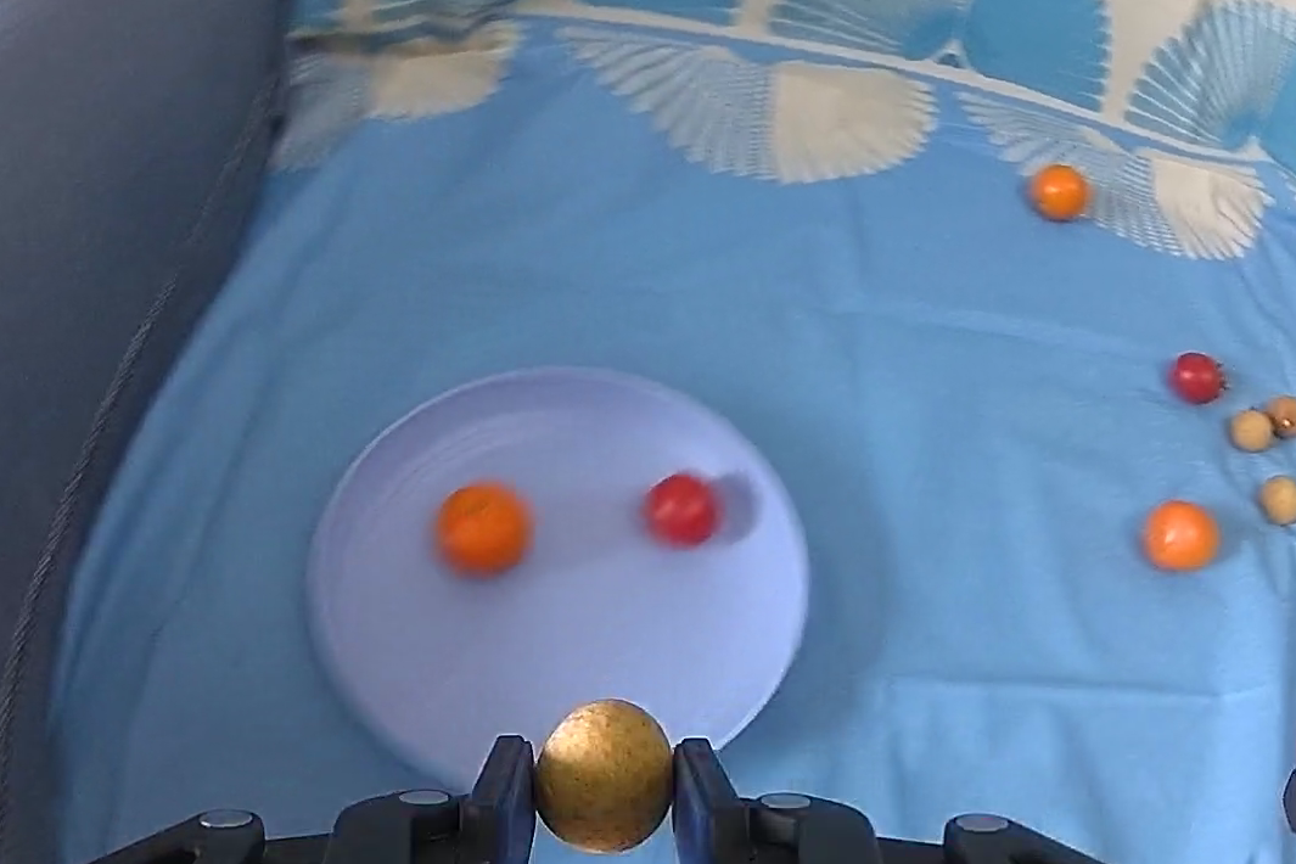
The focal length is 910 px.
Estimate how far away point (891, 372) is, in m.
0.449
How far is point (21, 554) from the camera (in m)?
0.310
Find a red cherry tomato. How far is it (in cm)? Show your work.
Location: (683, 510)
Endpoints: (645, 510), (719, 510)
Size in the image = 719 - 645 = 74 px
Real size: about 3.1 cm
Distance from the camera = focal length * real size / size in the image = 910 * 3.1 / 74 = 38.1 cm
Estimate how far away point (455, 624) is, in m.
0.359
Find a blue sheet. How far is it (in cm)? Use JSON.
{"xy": [947, 366], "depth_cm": 45.4}
